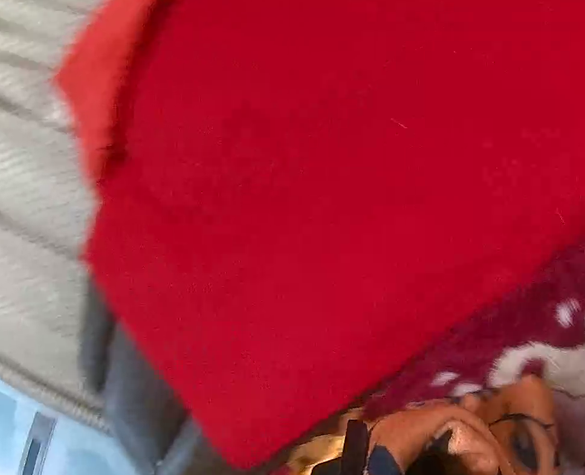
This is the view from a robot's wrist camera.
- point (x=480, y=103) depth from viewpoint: 9.8 inches
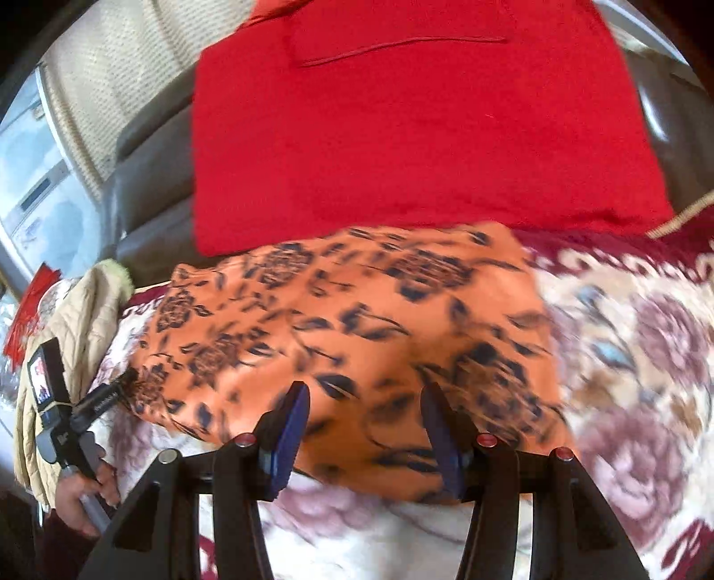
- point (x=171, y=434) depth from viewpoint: 8.8 inches
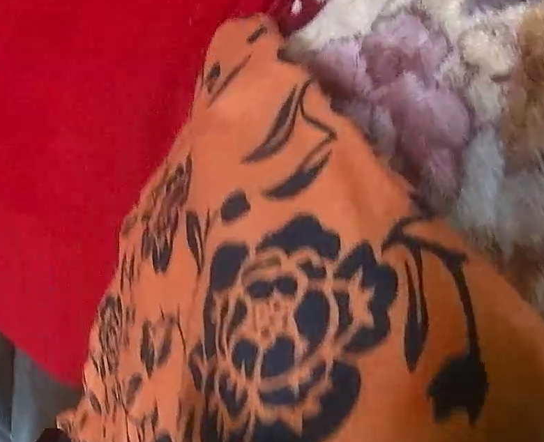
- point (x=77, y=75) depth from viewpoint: 13.9 inches
